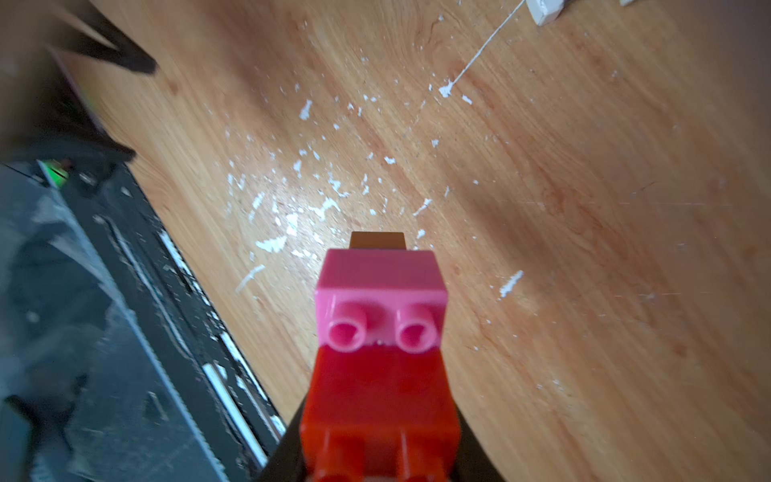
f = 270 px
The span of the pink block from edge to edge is 3 cm.
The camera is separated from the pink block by 7 cm.
